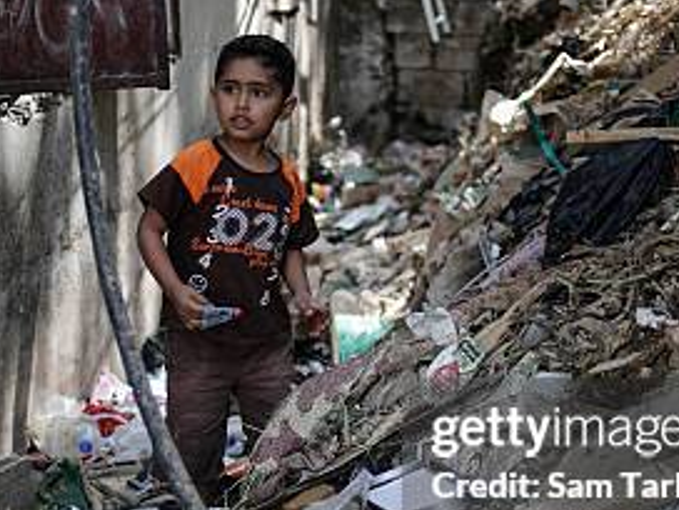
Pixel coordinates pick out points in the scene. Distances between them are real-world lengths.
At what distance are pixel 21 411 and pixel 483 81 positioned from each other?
8.38 metres

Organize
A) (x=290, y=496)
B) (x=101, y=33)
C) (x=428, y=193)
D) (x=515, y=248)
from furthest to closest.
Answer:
1. (x=428, y=193)
2. (x=515, y=248)
3. (x=101, y=33)
4. (x=290, y=496)

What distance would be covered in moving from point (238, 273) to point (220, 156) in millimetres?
362

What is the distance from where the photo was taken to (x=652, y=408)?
3.08 m

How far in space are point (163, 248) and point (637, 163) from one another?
5.92 ft

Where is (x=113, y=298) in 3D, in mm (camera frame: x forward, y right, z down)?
(2930, -520, 100)

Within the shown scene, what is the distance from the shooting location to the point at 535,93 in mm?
7186

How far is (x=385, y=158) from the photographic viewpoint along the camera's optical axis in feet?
38.5

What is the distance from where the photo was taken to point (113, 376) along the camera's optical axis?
5.52 meters

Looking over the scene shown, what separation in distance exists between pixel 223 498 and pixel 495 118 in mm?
4126

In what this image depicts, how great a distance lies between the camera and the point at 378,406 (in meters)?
3.89

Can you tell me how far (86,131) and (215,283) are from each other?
1119 mm

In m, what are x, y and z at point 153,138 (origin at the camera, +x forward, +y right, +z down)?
(5.92, -0.86, -0.54)

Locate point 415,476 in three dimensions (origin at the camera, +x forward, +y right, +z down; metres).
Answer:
(3.17, 0.19, 0.54)

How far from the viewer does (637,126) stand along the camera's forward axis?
17.3 ft

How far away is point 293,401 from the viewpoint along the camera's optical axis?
4.01 metres

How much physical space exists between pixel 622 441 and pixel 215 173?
4.95 feet

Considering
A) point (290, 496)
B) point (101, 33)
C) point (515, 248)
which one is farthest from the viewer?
point (515, 248)

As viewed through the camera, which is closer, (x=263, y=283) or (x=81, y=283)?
(x=263, y=283)

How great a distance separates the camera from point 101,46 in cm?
432

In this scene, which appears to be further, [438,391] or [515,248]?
[515,248]

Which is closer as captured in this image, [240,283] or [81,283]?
[240,283]

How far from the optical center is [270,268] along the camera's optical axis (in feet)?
13.1
